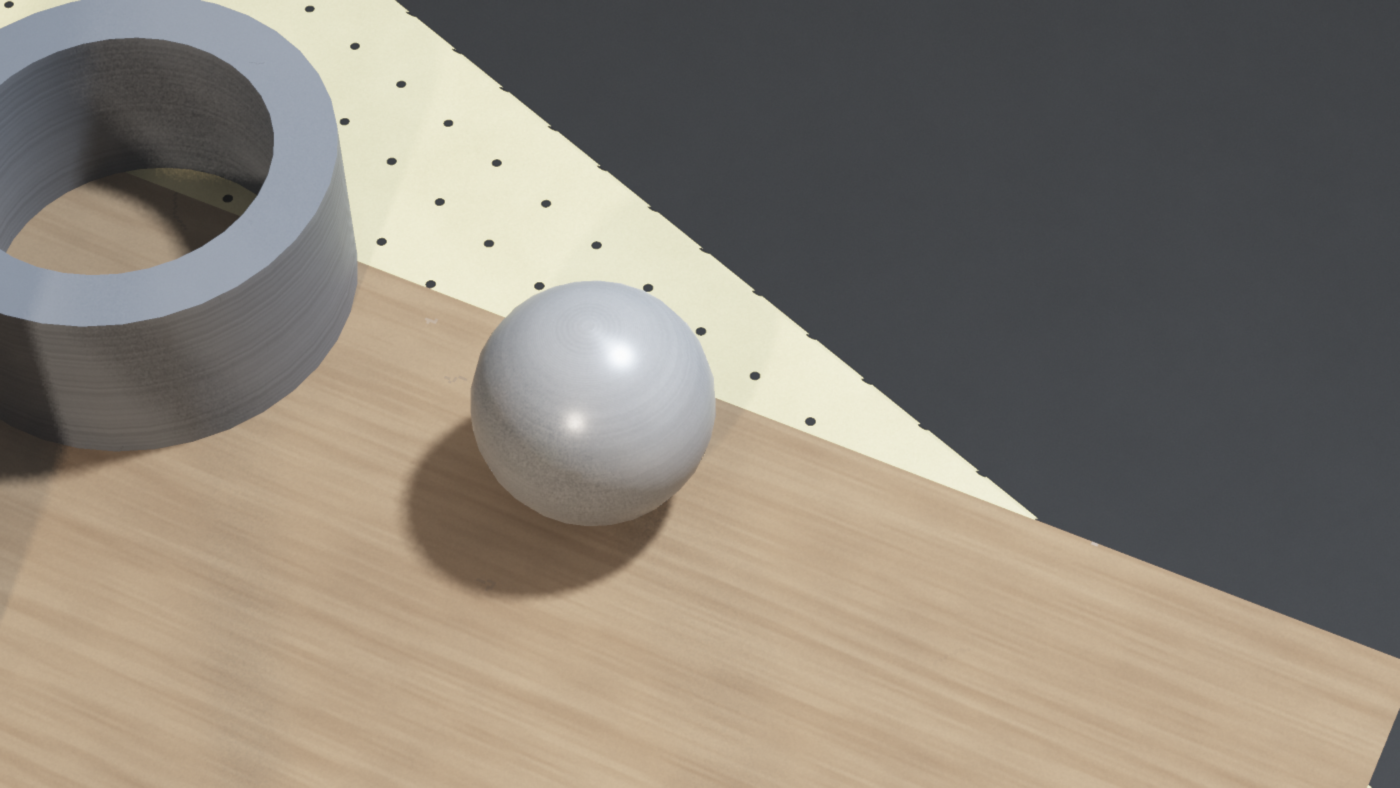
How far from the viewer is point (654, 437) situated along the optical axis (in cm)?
67.7

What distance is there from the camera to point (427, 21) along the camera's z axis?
6.788ft

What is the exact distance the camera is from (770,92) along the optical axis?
202.5 centimetres

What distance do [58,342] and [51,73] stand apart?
0.085 metres

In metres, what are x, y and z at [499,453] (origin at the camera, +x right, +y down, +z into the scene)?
(-0.045, 0.013, 0.685)

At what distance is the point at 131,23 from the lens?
74.9cm

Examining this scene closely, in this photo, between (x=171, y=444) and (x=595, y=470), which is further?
(x=171, y=444)

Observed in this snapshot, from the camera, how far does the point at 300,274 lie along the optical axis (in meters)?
0.715

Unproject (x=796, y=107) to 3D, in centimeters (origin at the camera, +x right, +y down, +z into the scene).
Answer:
(6.4, -19.1, 201.7)

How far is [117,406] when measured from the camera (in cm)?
71.5

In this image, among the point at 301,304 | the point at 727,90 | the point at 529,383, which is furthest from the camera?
the point at 727,90

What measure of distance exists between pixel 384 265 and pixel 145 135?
71 millimetres

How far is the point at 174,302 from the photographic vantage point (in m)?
0.695

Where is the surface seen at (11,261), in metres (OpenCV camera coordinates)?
(-0.160, -0.031, 0.703)

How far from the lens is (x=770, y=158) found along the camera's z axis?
1.989m

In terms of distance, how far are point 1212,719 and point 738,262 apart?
1.269 m

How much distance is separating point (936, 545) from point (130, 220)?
225 mm

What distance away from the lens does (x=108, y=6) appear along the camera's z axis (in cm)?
75.3

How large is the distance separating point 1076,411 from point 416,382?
1.159m

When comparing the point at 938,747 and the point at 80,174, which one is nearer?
the point at 938,747

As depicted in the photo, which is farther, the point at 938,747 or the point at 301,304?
the point at 301,304

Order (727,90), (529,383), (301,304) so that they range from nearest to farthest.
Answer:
(529,383), (301,304), (727,90)

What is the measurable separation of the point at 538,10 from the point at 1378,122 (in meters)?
0.570
